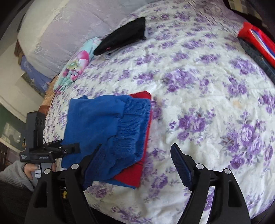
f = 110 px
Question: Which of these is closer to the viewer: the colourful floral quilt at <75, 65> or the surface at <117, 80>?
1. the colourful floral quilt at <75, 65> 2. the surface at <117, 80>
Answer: 2.

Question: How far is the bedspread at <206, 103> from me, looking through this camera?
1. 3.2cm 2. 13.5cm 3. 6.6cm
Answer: 2.

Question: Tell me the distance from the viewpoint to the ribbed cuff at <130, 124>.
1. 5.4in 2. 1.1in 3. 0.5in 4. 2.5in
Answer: 1.

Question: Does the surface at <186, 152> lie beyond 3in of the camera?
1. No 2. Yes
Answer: 2.

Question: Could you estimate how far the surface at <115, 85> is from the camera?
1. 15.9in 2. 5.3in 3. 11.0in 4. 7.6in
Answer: 3.

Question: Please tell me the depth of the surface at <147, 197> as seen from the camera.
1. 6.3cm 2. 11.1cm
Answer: 2.

